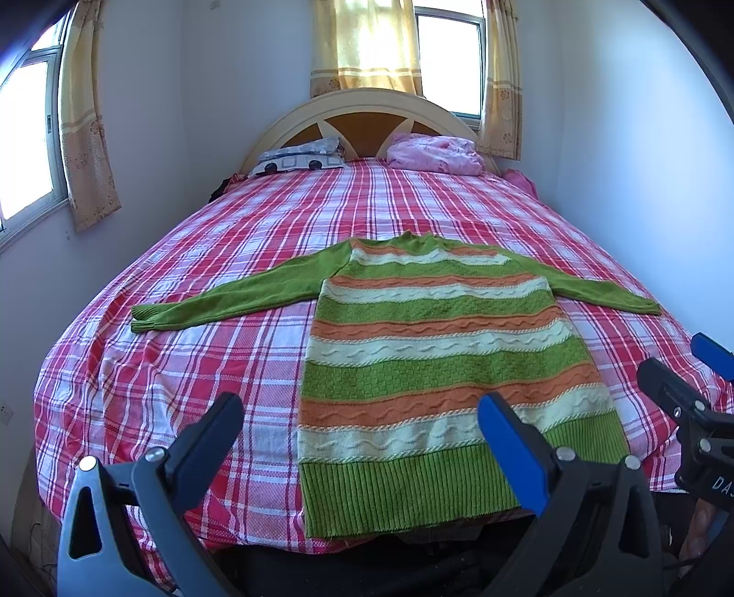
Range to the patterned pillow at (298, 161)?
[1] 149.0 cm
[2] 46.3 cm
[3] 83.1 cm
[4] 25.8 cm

1

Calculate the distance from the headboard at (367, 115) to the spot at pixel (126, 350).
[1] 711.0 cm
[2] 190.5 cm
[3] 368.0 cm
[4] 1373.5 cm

2

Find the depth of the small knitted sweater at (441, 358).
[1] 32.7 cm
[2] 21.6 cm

1

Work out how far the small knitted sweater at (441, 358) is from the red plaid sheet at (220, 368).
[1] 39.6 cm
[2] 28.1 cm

2

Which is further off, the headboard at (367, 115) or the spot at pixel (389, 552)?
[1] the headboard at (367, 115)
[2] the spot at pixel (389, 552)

1

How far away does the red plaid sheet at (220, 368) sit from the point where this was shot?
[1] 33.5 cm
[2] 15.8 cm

1

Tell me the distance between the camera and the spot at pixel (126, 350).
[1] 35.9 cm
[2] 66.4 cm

1

